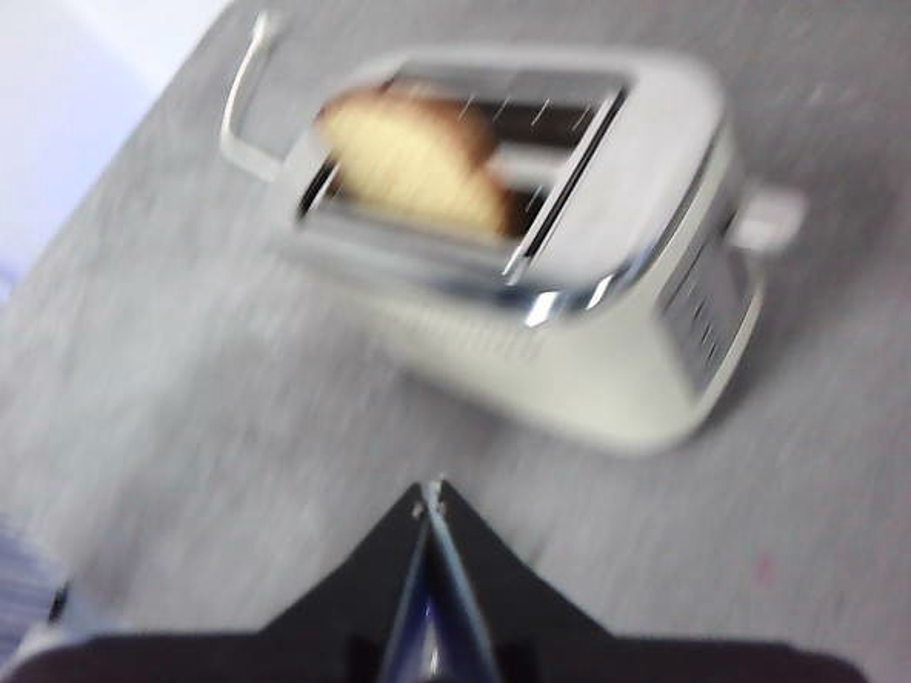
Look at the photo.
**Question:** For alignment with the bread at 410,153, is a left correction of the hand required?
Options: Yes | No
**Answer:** Yes

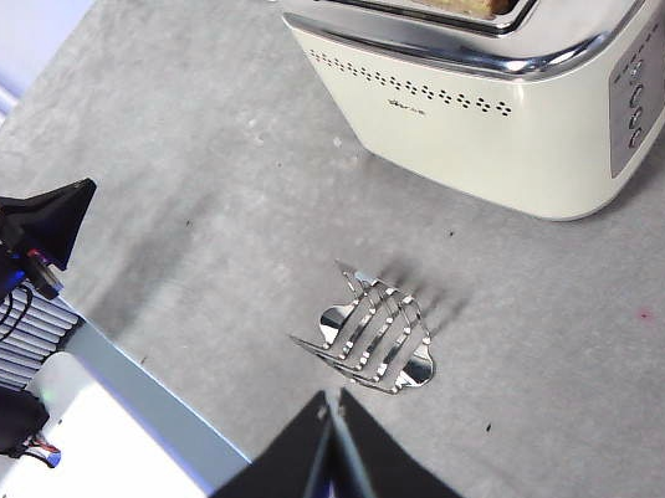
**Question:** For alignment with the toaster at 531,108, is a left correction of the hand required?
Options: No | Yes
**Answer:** No

